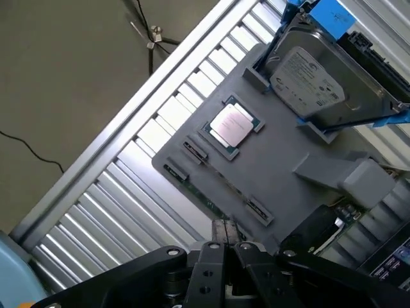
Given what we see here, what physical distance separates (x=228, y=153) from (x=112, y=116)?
95.2 cm

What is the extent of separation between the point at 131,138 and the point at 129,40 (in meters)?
0.960

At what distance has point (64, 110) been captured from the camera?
3.789 feet

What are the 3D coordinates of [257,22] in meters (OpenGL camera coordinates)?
(0.068, 0.173, -0.321)

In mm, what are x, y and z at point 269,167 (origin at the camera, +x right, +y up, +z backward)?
(83, -13, -321)

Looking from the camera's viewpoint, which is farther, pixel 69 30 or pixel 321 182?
pixel 69 30

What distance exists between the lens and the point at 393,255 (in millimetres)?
305

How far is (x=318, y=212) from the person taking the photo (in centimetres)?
28.8

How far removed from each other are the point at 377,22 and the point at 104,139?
385 mm

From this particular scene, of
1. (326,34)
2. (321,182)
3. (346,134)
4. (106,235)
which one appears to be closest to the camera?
(326,34)

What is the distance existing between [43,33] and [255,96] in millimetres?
1259

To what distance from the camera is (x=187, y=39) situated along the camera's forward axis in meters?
0.323

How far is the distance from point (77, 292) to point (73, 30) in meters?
1.352

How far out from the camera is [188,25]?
1.089 meters

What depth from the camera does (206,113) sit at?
322 millimetres

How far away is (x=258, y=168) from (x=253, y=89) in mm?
100

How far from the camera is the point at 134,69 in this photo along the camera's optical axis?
1.121m

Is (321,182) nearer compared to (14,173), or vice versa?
(321,182)

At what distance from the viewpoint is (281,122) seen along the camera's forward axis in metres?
0.318

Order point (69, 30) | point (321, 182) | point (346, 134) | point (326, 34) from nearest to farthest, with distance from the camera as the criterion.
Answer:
point (326, 34) → point (321, 182) → point (346, 134) → point (69, 30)

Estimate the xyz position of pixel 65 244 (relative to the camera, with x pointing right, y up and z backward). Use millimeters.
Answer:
(-192, -120, -344)

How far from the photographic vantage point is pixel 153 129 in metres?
0.333

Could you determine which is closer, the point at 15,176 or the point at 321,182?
the point at 321,182
